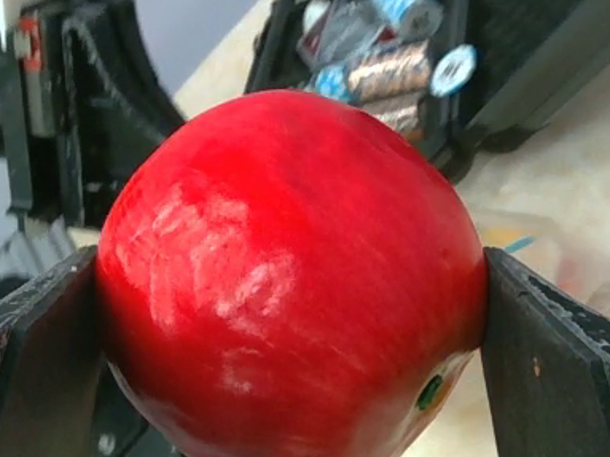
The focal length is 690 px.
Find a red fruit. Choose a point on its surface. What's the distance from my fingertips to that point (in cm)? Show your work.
Where the fingertips would meet: at (297, 264), depth ~ 14.9 cm
Red fruit: at (293, 276), depth ~ 10.9 cm
Forward = object depth - fingertip depth = 10.9 - 14.9 = -4.0 cm
Right of the fingertips ~ 0.0 cm
Down from the fingertips ~ -0.4 cm
Total distance = sqrt(forward**2 + right**2 + down**2) = sqrt((-4.0)**2 + 0.0**2 + (-0.4)**2) = 4.0 cm
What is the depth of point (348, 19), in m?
0.607
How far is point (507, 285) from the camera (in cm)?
12.9
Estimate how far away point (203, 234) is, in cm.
11.3
